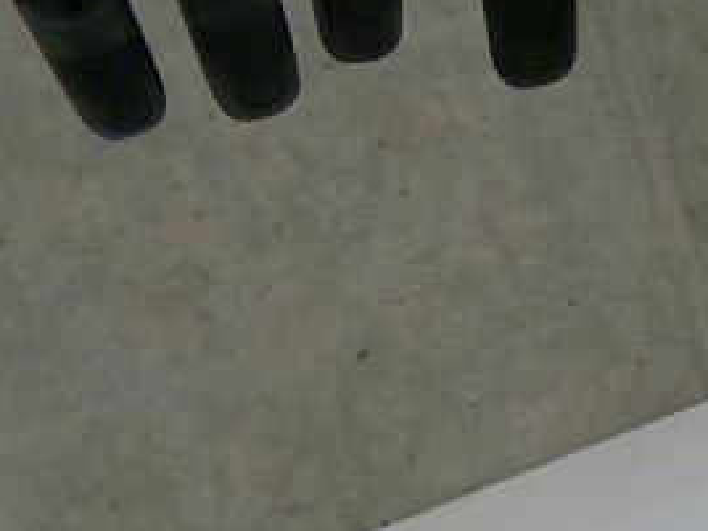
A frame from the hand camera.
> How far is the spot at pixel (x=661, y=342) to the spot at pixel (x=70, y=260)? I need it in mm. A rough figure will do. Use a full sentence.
In the real scene, the spot at pixel (x=661, y=342) and the spot at pixel (x=70, y=260) are separated by 345 millimetres, point to point.
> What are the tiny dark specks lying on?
The mottled grey surface
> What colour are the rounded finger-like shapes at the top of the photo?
They are black.
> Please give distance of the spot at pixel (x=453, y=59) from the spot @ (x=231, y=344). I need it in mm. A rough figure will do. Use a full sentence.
The distance separating the spot at pixel (x=453, y=59) and the spot @ (x=231, y=344) is roughly 209 millimetres.
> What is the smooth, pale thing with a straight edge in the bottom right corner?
It is a plain whitish flat surface or panel, only partly in view.
